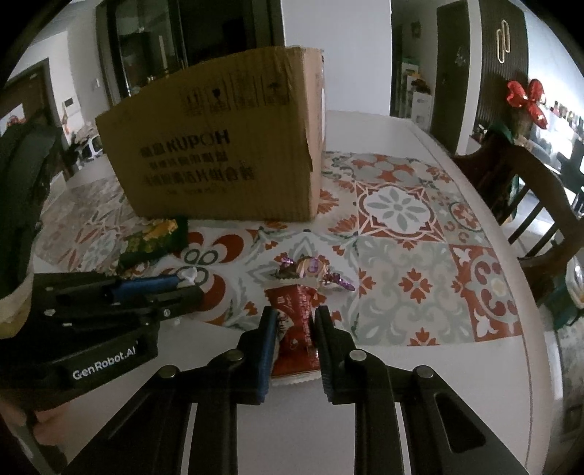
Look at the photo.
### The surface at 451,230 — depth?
About 0.189 m

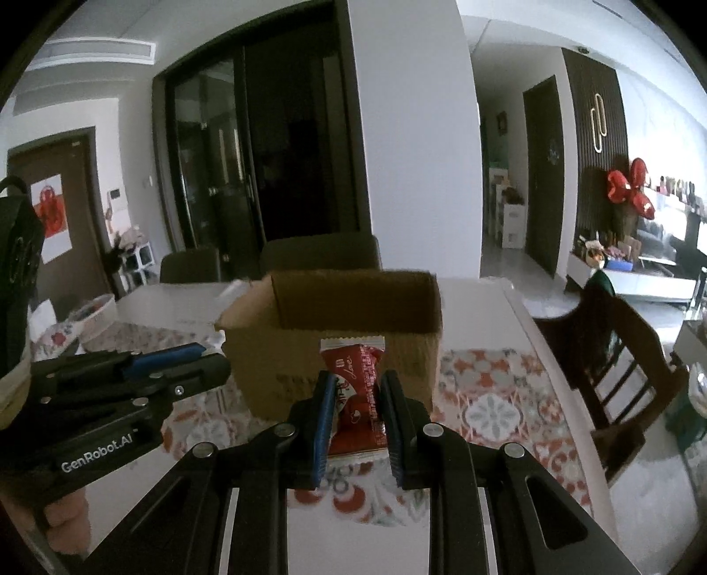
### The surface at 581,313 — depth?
About 0.475 m

